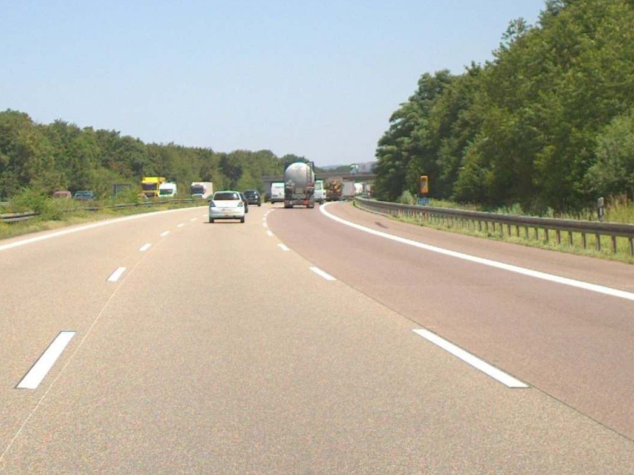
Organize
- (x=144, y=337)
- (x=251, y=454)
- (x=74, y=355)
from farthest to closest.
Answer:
(x=144, y=337)
(x=74, y=355)
(x=251, y=454)

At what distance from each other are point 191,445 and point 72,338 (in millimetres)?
8785

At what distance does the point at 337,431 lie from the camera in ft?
43.6

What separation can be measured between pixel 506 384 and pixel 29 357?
4785 millimetres

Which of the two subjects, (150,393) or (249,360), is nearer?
(150,393)

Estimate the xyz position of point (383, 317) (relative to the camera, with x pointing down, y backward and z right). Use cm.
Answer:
(97, -2532, 80)

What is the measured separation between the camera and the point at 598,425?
1374 cm

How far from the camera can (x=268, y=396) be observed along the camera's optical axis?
15353 mm

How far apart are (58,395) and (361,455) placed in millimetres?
3993

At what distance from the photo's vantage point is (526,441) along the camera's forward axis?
42.2 ft

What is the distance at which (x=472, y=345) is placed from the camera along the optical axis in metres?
20.7

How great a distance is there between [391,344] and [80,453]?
883cm

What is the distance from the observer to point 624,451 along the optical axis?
488 inches

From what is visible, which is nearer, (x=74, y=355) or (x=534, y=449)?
(x=534, y=449)

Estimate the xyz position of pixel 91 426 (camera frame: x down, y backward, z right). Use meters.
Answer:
(1.23, -13.52, -1.47)

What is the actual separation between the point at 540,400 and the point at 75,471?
16.3ft

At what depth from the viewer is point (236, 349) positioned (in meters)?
20.0

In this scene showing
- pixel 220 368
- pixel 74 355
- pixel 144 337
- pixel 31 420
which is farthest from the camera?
pixel 144 337

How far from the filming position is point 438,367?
59.5ft

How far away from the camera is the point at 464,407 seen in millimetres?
14916

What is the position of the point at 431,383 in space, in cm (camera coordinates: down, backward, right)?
(116, -1661, 91)

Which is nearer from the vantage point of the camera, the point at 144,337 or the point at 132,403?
the point at 132,403

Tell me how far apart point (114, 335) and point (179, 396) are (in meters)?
6.62
